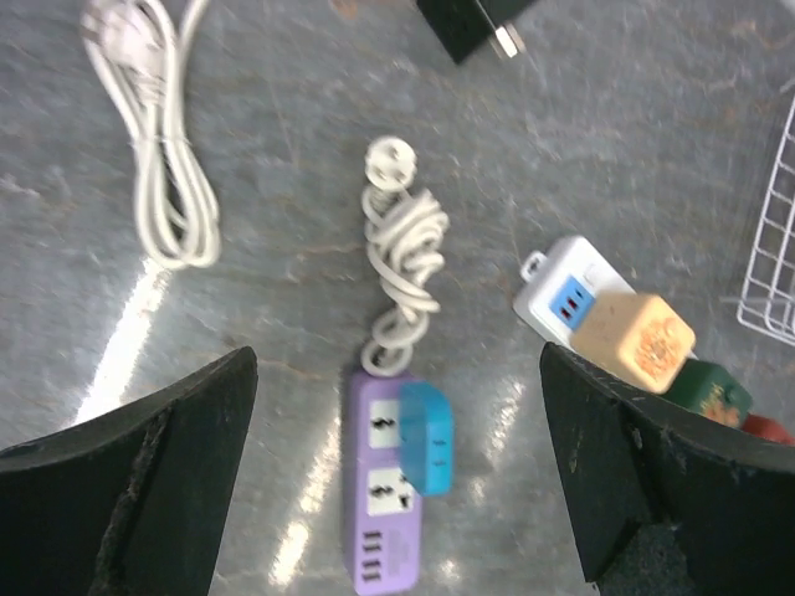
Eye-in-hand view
To get the purple power strip sliding toward the white plug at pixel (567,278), which side of it do I hit, left or right, camera view? Left.
Which side edge of the image does the white plug manage to be nearer to than the adapter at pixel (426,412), left or right? Right.
